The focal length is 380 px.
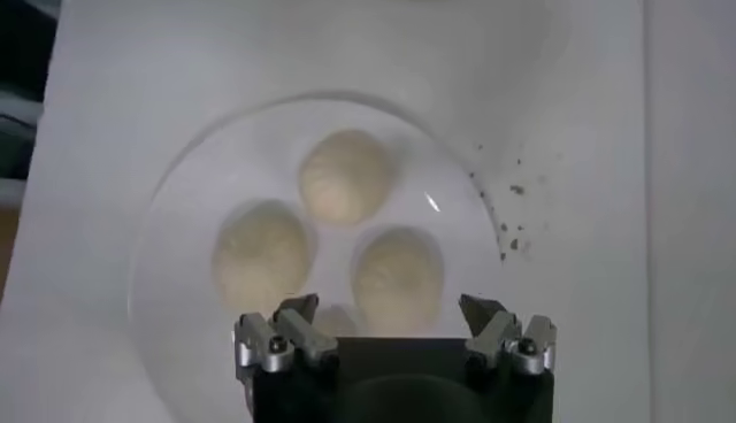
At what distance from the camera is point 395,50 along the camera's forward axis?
376mm

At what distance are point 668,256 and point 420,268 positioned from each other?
266 mm

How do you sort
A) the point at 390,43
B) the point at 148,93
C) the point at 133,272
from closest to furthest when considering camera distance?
the point at 133,272
the point at 148,93
the point at 390,43

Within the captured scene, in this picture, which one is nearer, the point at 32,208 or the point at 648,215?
the point at 32,208

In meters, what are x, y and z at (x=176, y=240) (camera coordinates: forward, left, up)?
(0.314, 0.164, -0.023)

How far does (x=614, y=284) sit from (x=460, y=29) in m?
0.306

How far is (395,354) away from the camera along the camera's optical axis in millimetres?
153

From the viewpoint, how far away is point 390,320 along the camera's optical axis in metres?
0.341

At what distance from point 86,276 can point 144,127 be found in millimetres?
138

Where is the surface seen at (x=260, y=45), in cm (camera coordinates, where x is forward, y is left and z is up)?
(35.8, 10.7, 16.0)

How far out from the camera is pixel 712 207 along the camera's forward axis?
1.316 feet

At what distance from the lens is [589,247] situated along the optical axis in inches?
15.06

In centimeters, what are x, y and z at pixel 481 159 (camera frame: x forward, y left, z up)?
(37.7, -10.9, 5.4)

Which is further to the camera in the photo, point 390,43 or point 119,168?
point 390,43

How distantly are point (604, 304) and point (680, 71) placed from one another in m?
0.270

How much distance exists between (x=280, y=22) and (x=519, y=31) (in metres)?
0.248

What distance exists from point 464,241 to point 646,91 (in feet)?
0.903

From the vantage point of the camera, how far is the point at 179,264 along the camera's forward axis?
31.5 centimetres

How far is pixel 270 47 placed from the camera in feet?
1.179

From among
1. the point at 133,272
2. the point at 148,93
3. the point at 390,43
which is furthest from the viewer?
the point at 390,43

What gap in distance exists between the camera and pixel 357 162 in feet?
1.036

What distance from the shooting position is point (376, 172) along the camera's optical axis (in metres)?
0.323
